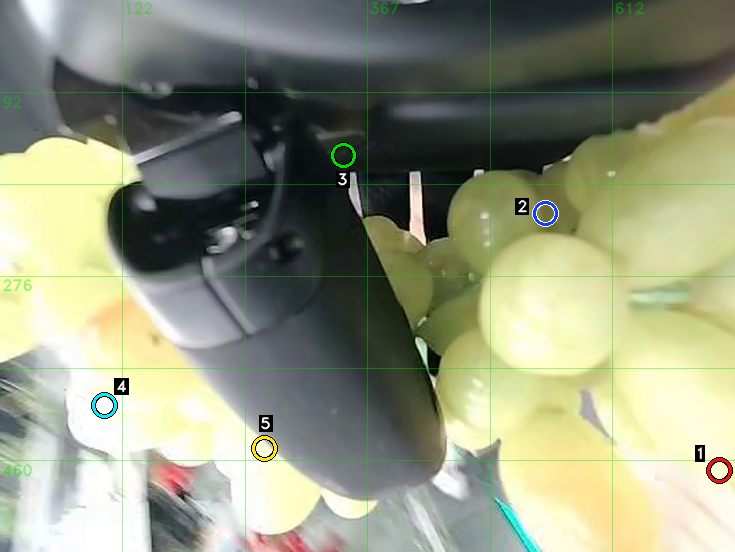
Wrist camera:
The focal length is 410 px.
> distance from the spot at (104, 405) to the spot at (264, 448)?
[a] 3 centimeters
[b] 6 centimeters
a
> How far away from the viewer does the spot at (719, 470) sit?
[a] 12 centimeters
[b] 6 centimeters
b
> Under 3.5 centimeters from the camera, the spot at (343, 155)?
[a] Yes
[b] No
b
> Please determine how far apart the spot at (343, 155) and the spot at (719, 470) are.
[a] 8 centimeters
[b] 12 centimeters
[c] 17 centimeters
a
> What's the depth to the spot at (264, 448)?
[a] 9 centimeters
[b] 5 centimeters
a
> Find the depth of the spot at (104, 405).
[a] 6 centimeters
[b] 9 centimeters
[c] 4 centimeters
b
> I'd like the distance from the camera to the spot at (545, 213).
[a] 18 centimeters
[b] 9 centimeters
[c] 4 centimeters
b
